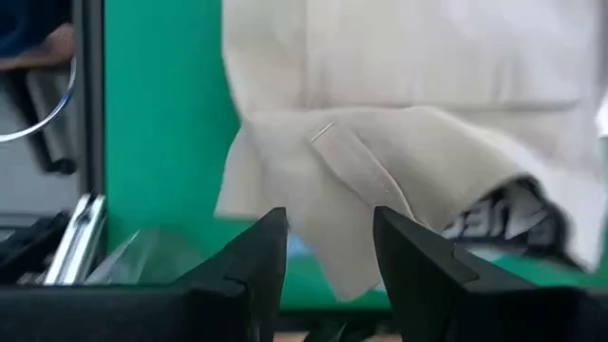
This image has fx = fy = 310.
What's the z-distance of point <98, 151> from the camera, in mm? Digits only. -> 263
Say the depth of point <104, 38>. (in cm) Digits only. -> 24.1
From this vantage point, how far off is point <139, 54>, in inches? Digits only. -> 9.7
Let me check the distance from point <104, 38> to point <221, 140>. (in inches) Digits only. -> 4.7
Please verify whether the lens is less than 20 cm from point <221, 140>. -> no
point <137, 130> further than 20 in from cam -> no
